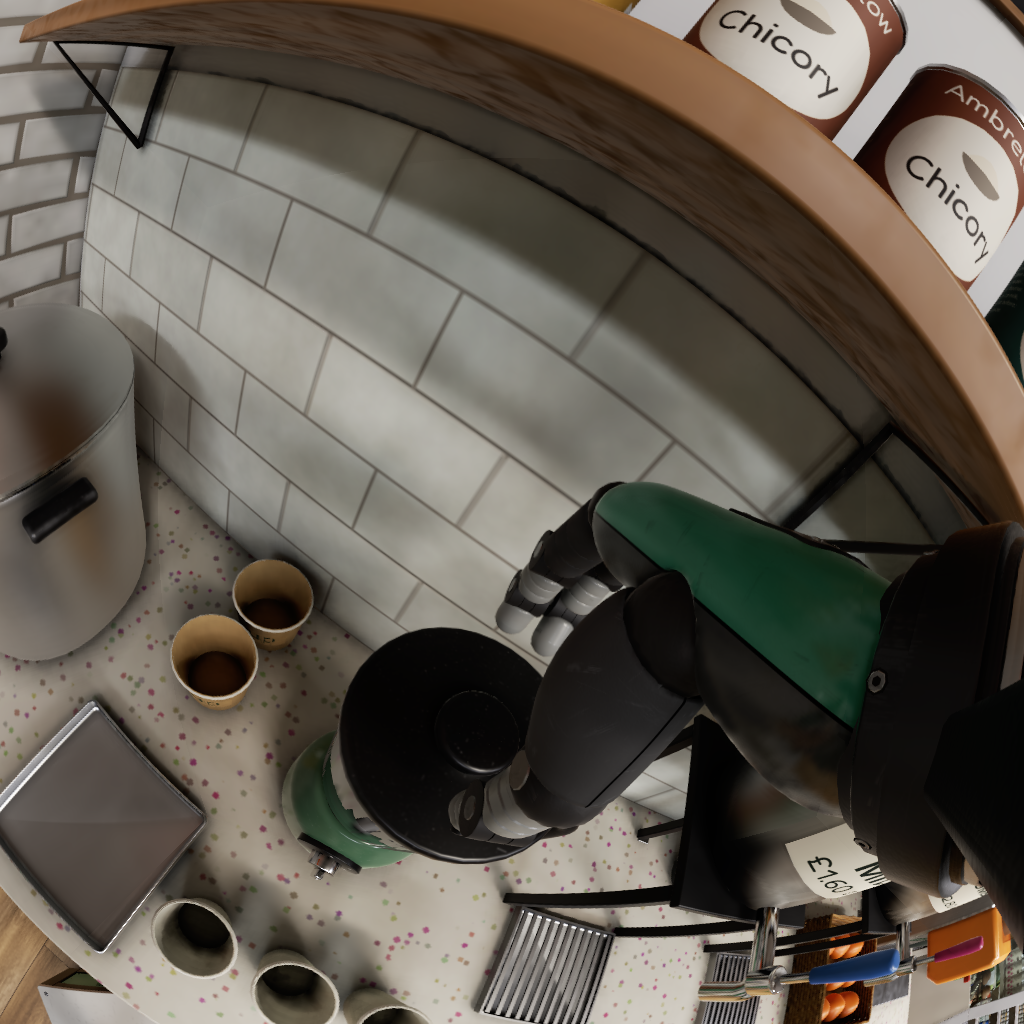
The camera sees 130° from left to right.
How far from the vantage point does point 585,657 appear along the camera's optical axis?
9.7cm

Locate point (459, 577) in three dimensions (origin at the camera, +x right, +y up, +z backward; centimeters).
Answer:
(-5.6, -7.0, -47.6)

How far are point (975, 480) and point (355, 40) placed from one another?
36.6 cm

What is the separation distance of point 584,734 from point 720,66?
171mm

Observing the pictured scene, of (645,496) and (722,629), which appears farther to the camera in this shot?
(645,496)

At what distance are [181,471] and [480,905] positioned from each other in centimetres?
75.9

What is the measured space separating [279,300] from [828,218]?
0.444m

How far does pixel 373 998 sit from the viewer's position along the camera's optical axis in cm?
25.0

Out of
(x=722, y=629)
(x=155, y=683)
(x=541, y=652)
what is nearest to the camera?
(x=722, y=629)

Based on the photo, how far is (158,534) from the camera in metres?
0.532

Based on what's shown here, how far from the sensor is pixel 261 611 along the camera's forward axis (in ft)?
1.832

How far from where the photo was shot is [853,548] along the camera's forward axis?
23.1cm

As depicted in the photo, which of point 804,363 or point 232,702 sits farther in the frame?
point 232,702

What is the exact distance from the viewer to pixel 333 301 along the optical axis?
353mm

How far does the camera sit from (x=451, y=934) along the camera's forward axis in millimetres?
380

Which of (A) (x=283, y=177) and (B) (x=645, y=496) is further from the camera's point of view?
(A) (x=283, y=177)

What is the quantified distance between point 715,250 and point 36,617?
2.301 ft

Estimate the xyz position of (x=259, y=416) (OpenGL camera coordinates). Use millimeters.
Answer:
(-290, 110, -454)

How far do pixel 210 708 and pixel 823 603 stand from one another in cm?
60.4

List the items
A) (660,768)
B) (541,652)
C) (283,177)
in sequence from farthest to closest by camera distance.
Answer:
(660,768) > (283,177) > (541,652)

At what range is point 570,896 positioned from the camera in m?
0.358

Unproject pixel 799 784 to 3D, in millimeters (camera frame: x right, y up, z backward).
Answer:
(50, -48, -57)

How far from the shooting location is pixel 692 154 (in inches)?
3.91
